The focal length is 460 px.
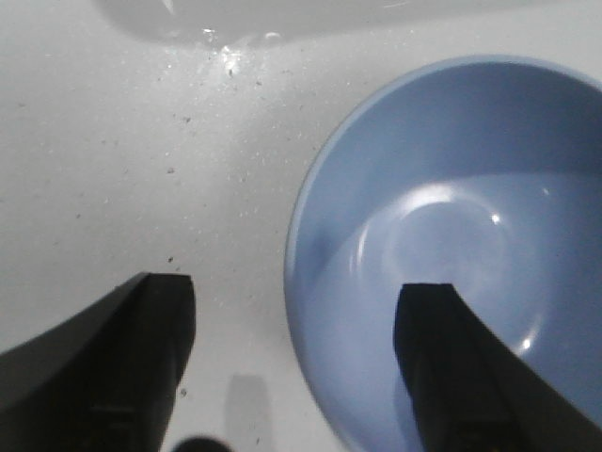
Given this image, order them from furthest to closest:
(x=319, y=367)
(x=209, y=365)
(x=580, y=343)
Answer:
1. (x=209, y=365)
2. (x=580, y=343)
3. (x=319, y=367)

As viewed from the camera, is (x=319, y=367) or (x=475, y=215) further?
(x=475, y=215)

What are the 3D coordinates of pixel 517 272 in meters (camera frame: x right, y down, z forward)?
(0.092, 0.029, 0.198)

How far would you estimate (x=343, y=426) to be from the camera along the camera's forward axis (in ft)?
0.447

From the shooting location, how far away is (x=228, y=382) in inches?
7.44

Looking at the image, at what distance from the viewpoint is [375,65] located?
8.17 inches

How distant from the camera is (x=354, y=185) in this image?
0.186m

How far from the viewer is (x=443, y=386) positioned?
0.079m

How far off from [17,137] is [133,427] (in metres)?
0.170

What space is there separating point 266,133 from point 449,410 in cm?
14.8

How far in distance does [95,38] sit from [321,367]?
169 millimetres

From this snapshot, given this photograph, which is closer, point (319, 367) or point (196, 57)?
point (319, 367)

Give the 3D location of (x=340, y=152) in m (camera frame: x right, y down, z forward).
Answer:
(0.013, -0.018, 0.159)

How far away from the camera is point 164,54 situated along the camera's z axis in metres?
0.206

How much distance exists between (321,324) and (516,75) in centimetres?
10.8

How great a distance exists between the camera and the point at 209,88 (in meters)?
0.204

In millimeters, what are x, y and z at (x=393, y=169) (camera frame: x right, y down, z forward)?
(38, -15, 193)

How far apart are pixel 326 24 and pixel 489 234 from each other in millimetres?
118

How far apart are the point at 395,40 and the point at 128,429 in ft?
0.617

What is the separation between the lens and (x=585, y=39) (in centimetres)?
21.2

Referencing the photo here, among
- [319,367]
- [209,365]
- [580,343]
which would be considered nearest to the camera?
[319,367]

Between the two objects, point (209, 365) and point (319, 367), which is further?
point (209, 365)

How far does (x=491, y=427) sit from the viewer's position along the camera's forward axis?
0.071 m
